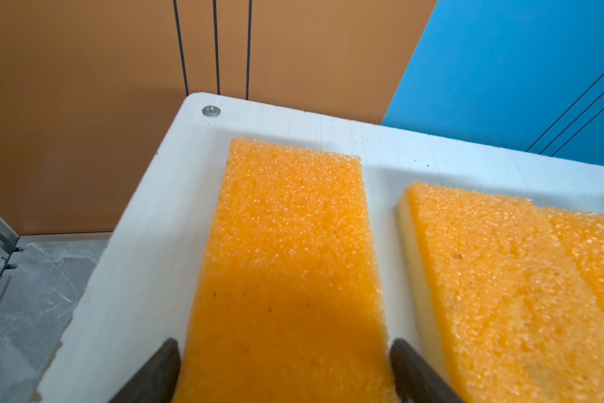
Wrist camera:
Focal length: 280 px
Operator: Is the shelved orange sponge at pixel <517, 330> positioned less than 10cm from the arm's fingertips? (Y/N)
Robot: Y
